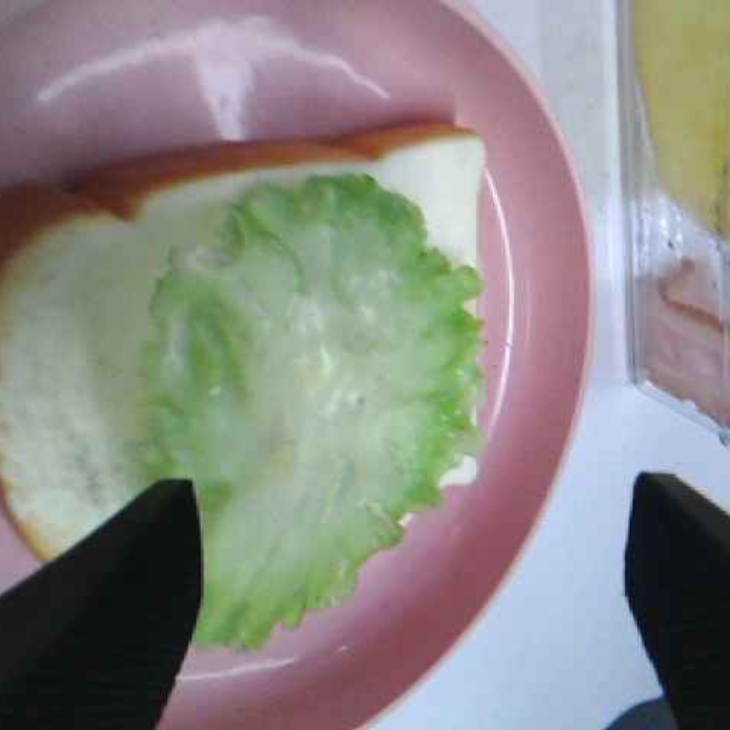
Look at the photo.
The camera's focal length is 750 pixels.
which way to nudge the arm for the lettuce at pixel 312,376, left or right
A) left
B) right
A
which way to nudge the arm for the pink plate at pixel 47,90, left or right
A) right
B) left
B
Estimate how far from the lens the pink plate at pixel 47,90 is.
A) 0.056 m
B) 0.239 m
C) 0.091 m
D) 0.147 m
D
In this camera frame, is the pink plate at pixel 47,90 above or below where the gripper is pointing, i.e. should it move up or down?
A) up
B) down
A
